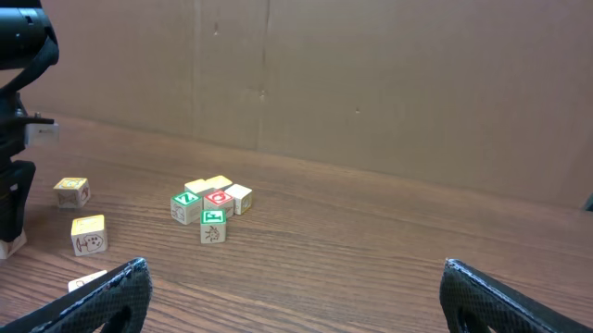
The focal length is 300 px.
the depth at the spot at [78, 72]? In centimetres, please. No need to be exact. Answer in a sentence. From the lens, the spot at [78, 72] is about 67 cm away.
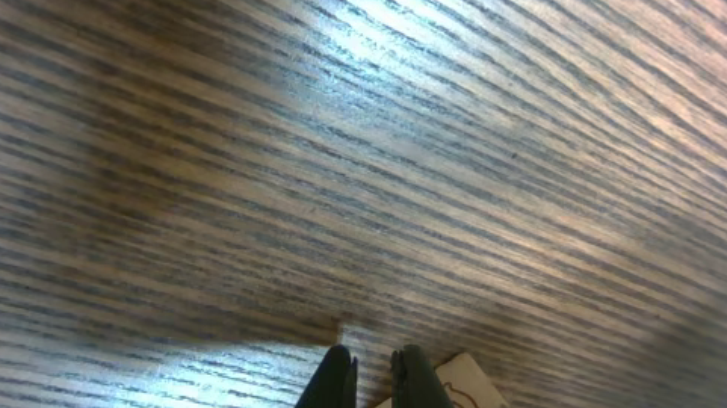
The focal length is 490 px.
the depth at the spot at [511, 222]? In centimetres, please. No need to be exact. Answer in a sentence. From the lens, the spot at [511, 222] is about 11 cm away.
